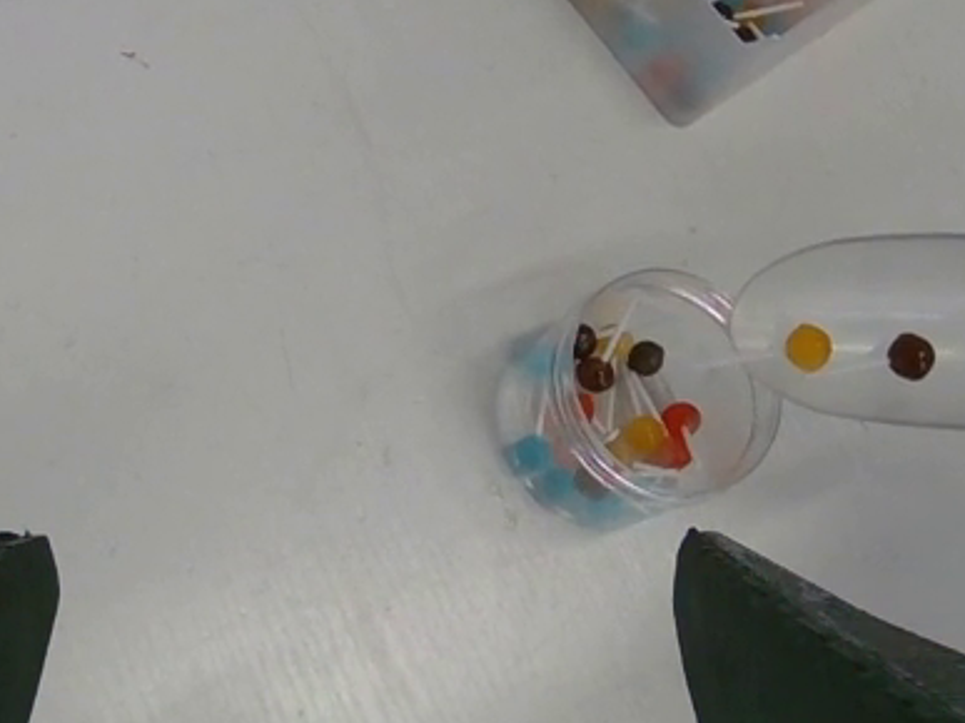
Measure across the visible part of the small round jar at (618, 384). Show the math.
Physical size: about 8.3 cm
Opposite edges: (580, 307), (679, 505)
Apparent size = sqrt((679 - 580)^2 + (505 - 307)^2) = 221 px
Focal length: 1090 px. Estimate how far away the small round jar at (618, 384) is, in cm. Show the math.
Distance = focal length * physical size / apparent size = 1090 * 8.3 / 221 = 40.9 cm
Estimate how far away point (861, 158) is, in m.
0.50
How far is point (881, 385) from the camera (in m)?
0.33
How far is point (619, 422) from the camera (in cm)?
41.2
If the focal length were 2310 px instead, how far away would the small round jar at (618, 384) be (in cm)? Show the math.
Distance = focal length * physical size / apparent size = 2310 * 8.3 / 221 = 86.8 cm
